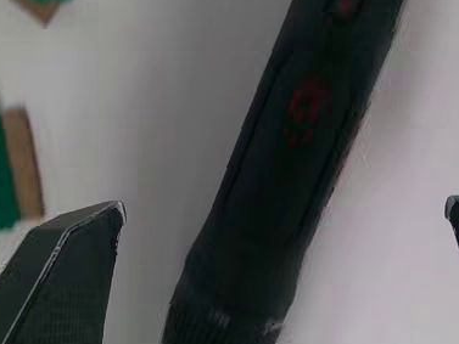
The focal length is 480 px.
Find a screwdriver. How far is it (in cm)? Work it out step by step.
Location: (234, 293)
Edge pixels: (229, 162), (326, 199)
Apparent size = sqrt((326 - 229)^2 + (199 - 162)^2) = 104 px
True size: about 3.1 cm
Depth = focal length * true size / apparent size = 480 * 3.1 / 104 = 14.3 cm
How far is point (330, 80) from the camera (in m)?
0.13
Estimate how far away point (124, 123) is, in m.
0.18
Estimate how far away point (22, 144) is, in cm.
18.6
